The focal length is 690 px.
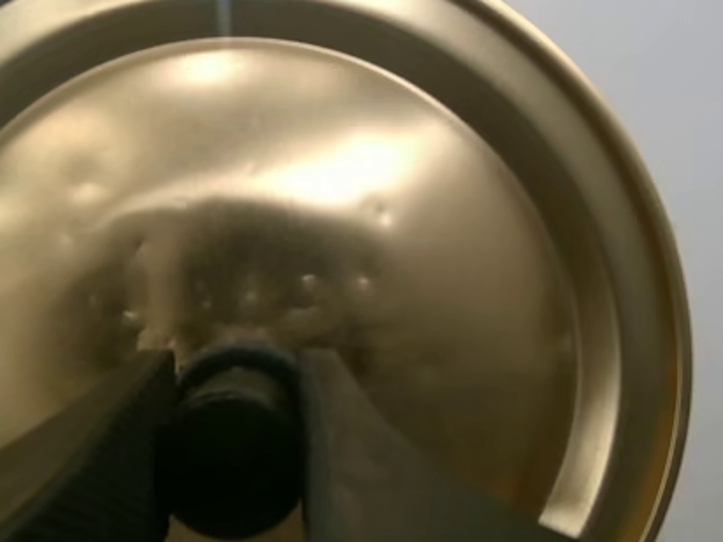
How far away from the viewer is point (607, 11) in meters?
0.598

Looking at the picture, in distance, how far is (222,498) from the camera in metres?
0.119

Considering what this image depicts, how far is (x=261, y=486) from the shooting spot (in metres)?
0.119

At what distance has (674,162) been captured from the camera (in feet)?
1.930

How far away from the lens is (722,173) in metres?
0.580

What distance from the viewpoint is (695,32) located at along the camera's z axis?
1.923 feet

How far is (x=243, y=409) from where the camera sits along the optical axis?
11.6 cm

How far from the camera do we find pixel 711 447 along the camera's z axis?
22.77 inches
